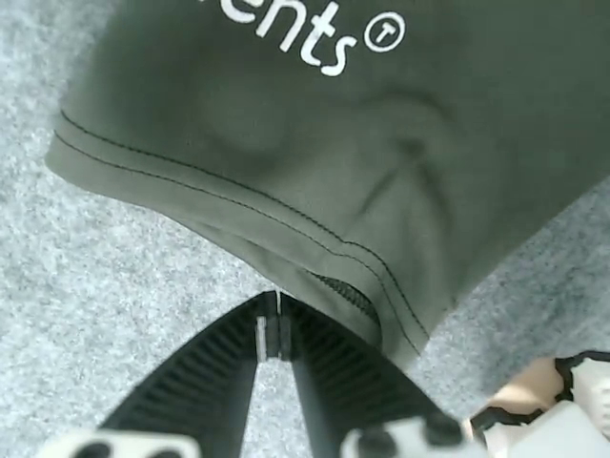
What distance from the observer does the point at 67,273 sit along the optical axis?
166 mm

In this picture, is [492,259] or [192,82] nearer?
[192,82]

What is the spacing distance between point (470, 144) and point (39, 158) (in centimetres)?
15.1

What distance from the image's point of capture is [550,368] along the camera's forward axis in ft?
0.714

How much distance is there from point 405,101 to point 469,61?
0.024 meters

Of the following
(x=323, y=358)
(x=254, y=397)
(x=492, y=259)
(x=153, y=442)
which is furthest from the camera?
(x=254, y=397)

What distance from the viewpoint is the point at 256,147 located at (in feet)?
0.469

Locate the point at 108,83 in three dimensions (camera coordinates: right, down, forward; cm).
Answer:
(-5.8, -4.3, 12.7)

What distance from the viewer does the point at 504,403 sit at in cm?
22.8

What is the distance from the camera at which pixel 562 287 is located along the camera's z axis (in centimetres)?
19.0

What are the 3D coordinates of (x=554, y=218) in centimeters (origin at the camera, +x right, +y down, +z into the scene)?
(10.2, -0.5, 17.5)

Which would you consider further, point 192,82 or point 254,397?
point 254,397

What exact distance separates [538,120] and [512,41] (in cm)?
3.1

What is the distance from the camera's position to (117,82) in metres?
0.127

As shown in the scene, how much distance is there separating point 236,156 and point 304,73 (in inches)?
1.34

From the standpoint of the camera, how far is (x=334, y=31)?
134mm

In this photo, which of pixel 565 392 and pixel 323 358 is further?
pixel 565 392

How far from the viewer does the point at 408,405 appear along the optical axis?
85 millimetres

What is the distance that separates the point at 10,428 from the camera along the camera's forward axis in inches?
7.90

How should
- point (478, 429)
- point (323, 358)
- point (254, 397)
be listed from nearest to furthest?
1. point (323, 358)
2. point (254, 397)
3. point (478, 429)

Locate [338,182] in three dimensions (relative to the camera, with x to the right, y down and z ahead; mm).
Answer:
(12, -17, 154)

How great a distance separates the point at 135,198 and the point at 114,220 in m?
0.027
